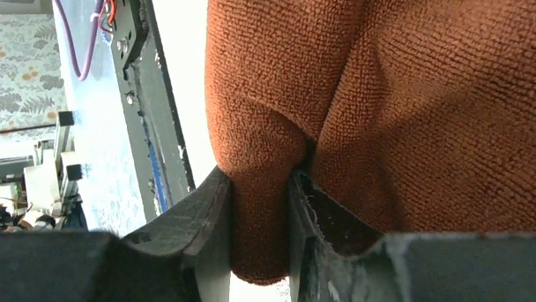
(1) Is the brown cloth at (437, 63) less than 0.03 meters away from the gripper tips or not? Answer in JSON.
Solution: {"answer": false}
